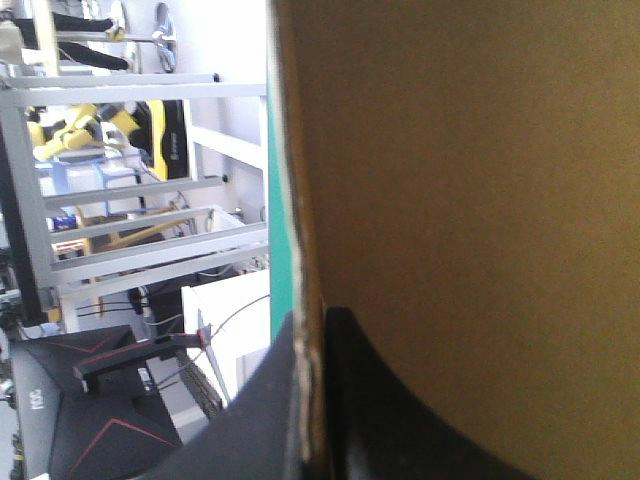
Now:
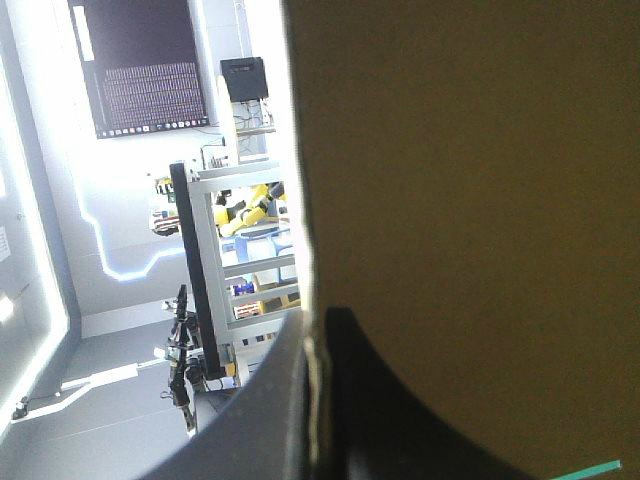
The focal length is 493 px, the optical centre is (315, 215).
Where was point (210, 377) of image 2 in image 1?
[29, 324]
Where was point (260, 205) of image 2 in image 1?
[86, 127]
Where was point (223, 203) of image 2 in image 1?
[36, 120]
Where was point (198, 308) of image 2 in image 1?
[13, 246]
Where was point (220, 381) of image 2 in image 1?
[41, 328]
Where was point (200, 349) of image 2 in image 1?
[13, 292]
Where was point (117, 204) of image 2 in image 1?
out of view
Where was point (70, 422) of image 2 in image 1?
out of view
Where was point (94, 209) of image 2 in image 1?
out of view
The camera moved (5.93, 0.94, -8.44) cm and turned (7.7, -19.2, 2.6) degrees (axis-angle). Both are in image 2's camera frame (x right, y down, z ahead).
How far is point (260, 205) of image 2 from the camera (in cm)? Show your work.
Same point in image 1: (86, 127)
Lens distortion: small
Corrected for the turn = (86, 127) rotated by (-7.7, 19.2, -2.6) degrees = (266, 205)
Shift in x = 266 − 260 = 6 px, too small to triangulate
Depth ≈ 402.5 cm
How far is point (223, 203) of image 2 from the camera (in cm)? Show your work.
Same point in image 1: (36, 120)
Lens distortion: small
Corrected for the turn = (36, 120) rotated by (-7.7, 19.2, -2.6) degrees = (226, 202)
Shift in x = 226 − 223 = 3 px, too small to triangulate
Depth ≈ 412.6 cm
